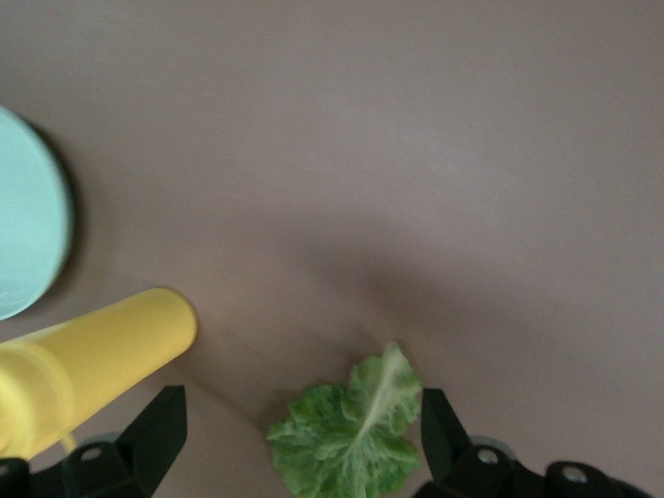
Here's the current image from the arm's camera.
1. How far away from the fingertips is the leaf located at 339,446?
Distance from the fingertips to the leaf located at 339,446: 7.5 inches.
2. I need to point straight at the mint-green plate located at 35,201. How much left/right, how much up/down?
Getting the TCP in line with the mint-green plate located at 35,201 takes 10.2 inches left and 3.2 inches up.
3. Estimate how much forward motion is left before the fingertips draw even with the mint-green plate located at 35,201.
Counting only the direction the gripper points, the mint-green plate located at 35,201 is ahead of the jaw tips by 8.3 inches.
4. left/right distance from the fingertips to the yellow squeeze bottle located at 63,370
Relative to the jaws, the side-to-side position of the yellow squeeze bottle located at 63,370 is 5.4 inches left.
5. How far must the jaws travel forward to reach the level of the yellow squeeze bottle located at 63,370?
The forward offset of the yellow squeeze bottle located at 63,370 from the gripper's fingertips along the tool axis is 2.1 inches.
